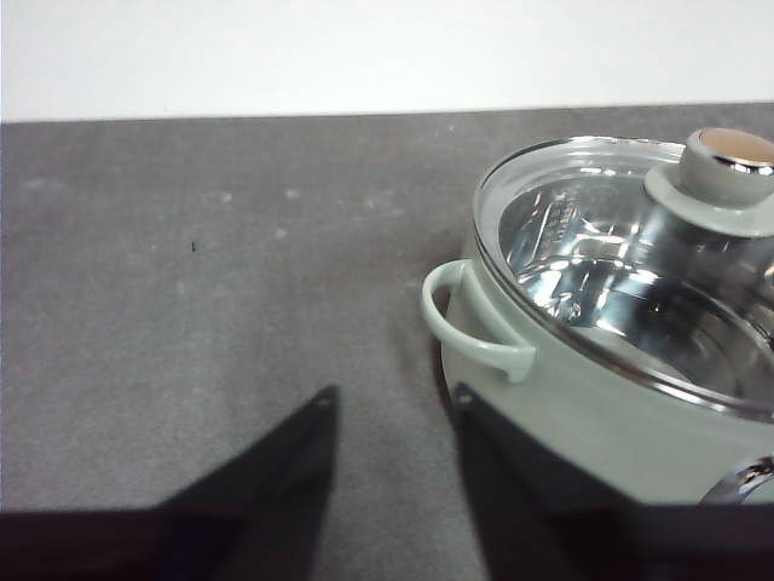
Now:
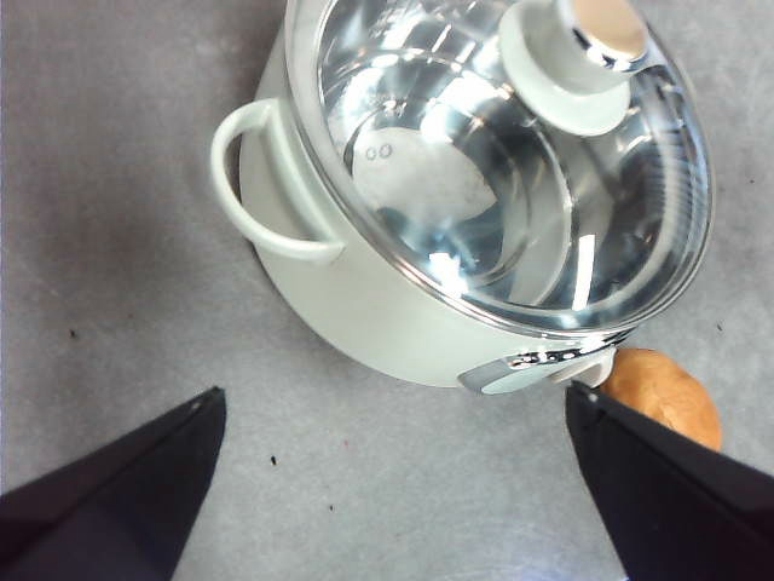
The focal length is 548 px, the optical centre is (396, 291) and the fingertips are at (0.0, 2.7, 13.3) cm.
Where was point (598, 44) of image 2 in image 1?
[741, 160]
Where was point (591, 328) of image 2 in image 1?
out of view
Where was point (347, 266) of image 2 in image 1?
[542, 376]
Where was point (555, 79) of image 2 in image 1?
[713, 202]
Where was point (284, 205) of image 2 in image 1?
[478, 336]
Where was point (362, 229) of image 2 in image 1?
[553, 329]
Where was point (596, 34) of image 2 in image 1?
[736, 155]
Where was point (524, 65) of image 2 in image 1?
[682, 202]
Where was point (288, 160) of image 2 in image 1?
[481, 295]
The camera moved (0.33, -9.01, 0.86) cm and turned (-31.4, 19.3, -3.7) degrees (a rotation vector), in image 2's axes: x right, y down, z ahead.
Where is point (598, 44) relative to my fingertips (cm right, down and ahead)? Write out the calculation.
Match in image 1: (741, 160)
Lens distortion: small
Without the rotation = (741, 160) rotated by (31.4, -19.3, 3.7) degrees = (601, -167)
Disparity in y = -167 - 44 = -211 px
Pixels from centre = -167 - 291 = -458 px
Depth = (focal length * move down - pixels from centre * move ahead) / disparity = (548 * (-9.01) - (-458) * 0.86) / (-211) = (-4937.48 - (-393.88)) / (-211) = -4543.6 / (-211) = 21.5 cm
Right of the camera = (x - centre x) * depth / focal length = (598 - 396) * 21.5 / 548 = 7.9 cm
Down from the camera = (y - centre y) * depth / focal length = (44 - 291) * 21.5 / 548 = -9.7 cm
From the fingertips = (right, down, depth) - fingertips = (7.9, -9.7, 21.5) - (0.0, 2.7, 13.3) = (7.9, -12.4, 8.2) cm
Between the fingers? no
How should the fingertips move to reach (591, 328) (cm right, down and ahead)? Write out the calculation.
Match in image 1: out of view, so can't triangulate
Depth by eye: about 24.8 cm
Right of the camera = (x - centre x) * depth / focal length = (591 - 396) * 24.8 / 548 = 8.8 cm
Down from the camera = (y - centre y) * depth / focal length = (328 - 291) * 24.8 / 548 = 1.7 cm
From the fingertips = (right, down, depth) - fingertips = (8.8, 1.7, 24.8) - (0.0, 2.7, 13.3) = (8.8, -1.0, 11.5) cm
Between the fingers? no
